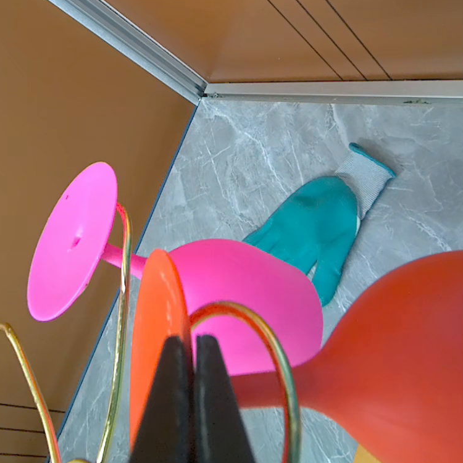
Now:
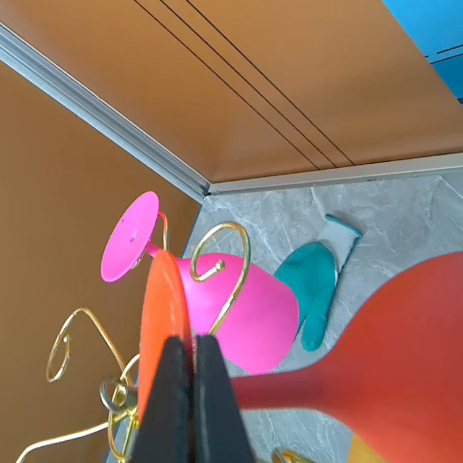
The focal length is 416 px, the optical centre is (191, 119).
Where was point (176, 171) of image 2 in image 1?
[163, 65]
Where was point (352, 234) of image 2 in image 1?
[382, 172]
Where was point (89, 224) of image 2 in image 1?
[63, 129]
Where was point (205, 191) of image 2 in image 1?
[201, 92]
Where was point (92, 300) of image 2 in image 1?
hidden
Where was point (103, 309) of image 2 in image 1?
hidden
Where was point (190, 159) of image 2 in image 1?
[184, 55]
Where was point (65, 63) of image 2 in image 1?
out of view
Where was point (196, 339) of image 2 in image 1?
on the gripper
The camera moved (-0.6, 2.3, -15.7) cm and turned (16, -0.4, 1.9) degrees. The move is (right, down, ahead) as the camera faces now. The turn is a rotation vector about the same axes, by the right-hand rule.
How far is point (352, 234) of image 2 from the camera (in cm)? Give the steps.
Match in image 1: (382, 172)
Lens distortion: small, but non-square pixels can throw off triangulation
Estimated depth ≈ 58.4 cm
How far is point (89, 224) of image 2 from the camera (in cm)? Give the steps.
Match in image 1: (63, 129)
Lens distortion: small, but non-square pixels can throw off triangulation
Estimated depth ≈ 85.6 cm
